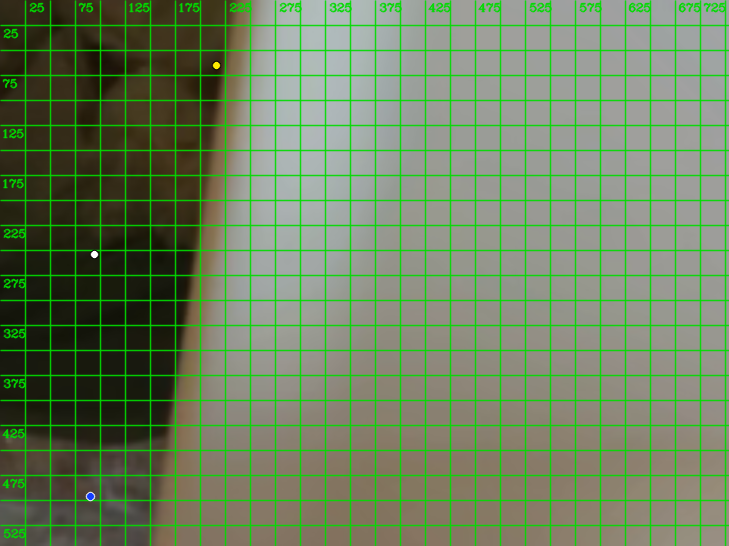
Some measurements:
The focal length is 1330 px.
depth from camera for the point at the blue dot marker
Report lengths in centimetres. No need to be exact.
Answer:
100
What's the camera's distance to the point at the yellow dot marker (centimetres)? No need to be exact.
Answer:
78
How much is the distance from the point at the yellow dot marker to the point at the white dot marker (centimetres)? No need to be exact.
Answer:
15
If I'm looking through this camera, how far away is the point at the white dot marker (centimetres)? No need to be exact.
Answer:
83
